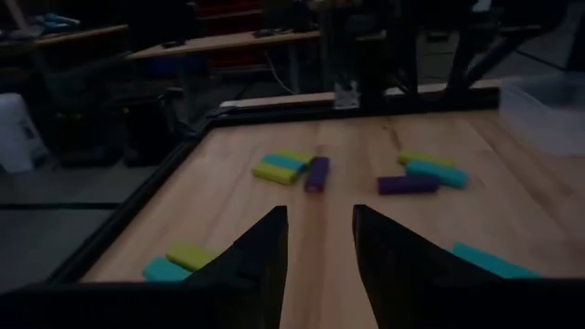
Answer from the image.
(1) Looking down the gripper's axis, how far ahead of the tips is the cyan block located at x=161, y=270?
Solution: 6.2 inches
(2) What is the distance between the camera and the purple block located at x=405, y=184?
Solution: 15.3 inches
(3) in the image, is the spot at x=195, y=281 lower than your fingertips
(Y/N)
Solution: Y
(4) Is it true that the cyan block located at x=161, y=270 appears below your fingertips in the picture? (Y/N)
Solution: Y
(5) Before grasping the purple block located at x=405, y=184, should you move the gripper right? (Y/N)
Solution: Y
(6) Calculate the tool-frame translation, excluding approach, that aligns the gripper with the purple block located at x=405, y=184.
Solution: right: 5.3 inches, down: 3.9 inches
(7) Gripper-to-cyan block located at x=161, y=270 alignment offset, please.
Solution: left: 6.0 inches, down: 6.0 inches
